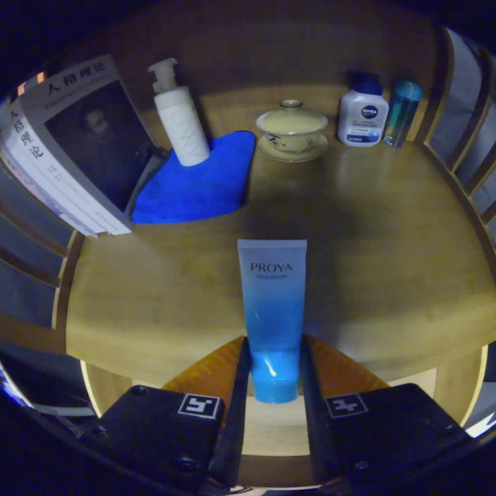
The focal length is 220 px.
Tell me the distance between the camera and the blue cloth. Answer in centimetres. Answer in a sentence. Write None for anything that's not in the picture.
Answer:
I'd estimate 22.3cm.
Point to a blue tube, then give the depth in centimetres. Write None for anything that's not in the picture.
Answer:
(272, 310), 11.7cm
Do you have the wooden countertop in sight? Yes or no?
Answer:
yes
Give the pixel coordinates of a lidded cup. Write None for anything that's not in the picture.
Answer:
(291, 131)
